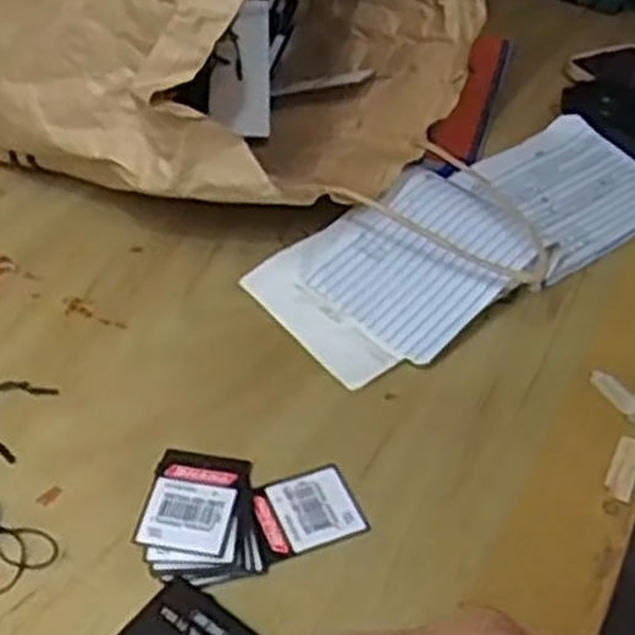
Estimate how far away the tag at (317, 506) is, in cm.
40.6
